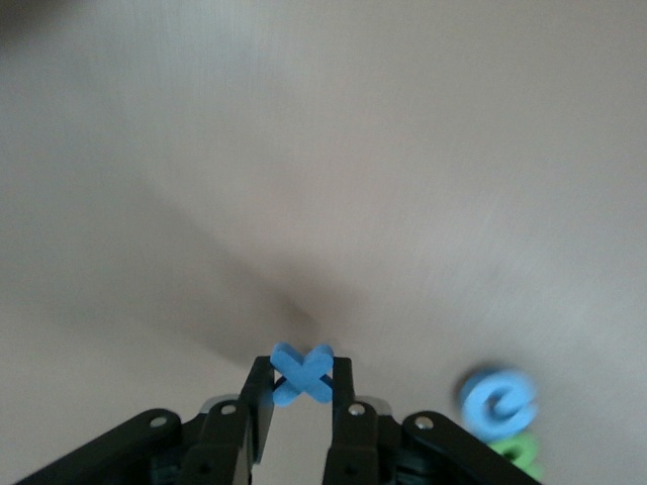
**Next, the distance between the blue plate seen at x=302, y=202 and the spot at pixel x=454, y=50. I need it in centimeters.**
I can't find the blue plate in this picture.

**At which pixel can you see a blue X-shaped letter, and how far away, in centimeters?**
x=301, y=374, 15.0 cm

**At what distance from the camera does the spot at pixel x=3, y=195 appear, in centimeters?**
~15.9 cm

